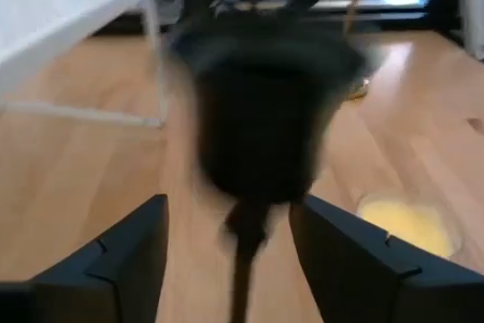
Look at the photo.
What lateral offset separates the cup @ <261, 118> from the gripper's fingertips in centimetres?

Right: 0.5 cm.

